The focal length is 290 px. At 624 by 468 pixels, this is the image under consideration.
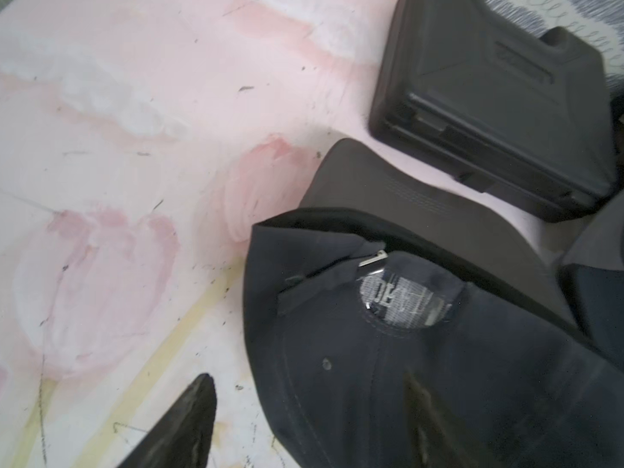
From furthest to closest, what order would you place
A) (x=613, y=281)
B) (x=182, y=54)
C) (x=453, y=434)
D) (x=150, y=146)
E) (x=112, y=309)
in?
1. (x=613, y=281)
2. (x=182, y=54)
3. (x=150, y=146)
4. (x=112, y=309)
5. (x=453, y=434)

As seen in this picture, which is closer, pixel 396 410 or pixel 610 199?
pixel 396 410

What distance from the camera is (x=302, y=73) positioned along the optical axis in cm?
26.9

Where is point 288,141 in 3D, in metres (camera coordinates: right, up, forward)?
(-0.021, 0.075, 0.247)

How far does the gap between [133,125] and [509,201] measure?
347 millimetres

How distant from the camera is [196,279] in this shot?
0.200 metres

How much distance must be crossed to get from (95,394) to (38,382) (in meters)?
0.030

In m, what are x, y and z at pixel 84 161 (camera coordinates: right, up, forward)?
(-0.160, 0.048, 0.199)

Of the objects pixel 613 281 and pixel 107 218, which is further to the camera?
pixel 613 281

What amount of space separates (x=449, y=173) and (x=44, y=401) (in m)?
0.340

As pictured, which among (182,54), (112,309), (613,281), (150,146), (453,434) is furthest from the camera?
(613,281)

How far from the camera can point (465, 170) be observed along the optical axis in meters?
0.269

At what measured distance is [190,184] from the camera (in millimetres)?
215

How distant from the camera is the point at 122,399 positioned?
0.173m

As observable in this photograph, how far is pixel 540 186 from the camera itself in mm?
260

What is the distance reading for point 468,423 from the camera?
16.6cm

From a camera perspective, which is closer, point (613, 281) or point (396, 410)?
point (396, 410)

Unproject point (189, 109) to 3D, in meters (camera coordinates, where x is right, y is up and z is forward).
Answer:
(-0.099, 0.095, 0.230)

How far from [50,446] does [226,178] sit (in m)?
0.180

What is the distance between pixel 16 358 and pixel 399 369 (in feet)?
0.768

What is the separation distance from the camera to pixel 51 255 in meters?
0.180

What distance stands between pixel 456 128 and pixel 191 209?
216 mm

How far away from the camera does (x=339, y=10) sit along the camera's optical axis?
0.303 m
